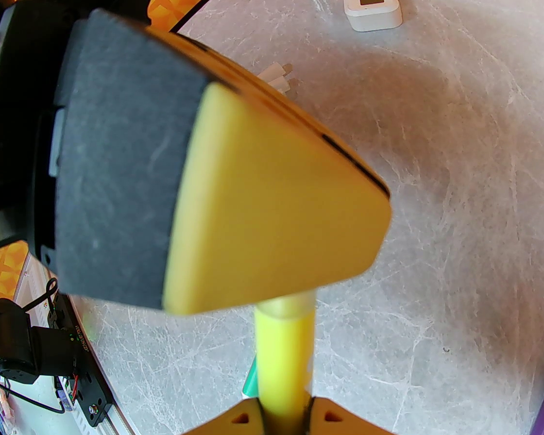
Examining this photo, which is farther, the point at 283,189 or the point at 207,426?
the point at 207,426

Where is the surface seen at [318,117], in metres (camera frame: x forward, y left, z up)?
(0.266, -0.039, 0.086)

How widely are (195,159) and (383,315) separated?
0.185 metres

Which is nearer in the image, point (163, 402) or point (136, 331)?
point (163, 402)

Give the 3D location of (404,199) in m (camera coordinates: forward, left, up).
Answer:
(0.210, -0.091, 0.013)

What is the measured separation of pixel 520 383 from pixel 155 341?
0.300 m

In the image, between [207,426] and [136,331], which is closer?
[207,426]

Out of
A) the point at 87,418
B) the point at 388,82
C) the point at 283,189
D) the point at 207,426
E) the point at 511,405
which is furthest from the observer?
the point at 87,418

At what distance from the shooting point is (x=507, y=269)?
16.1 cm

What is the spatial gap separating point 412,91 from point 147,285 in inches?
10.02

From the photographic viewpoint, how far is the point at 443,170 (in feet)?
0.664

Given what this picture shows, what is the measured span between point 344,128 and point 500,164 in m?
0.126

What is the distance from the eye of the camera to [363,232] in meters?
0.054

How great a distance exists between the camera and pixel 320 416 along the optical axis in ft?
0.238

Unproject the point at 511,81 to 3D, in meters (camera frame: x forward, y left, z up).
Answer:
(0.191, -0.194, 0.118)

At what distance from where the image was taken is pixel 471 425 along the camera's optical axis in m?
0.139

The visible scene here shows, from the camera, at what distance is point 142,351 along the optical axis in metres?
0.280

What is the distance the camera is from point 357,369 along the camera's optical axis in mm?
188

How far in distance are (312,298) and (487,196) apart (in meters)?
0.178

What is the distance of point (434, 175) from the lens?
0.204 m

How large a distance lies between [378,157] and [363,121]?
3.6 cm

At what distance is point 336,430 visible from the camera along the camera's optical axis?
66mm

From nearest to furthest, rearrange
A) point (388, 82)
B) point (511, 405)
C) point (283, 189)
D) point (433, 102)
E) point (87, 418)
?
point (283, 189), point (511, 405), point (433, 102), point (388, 82), point (87, 418)
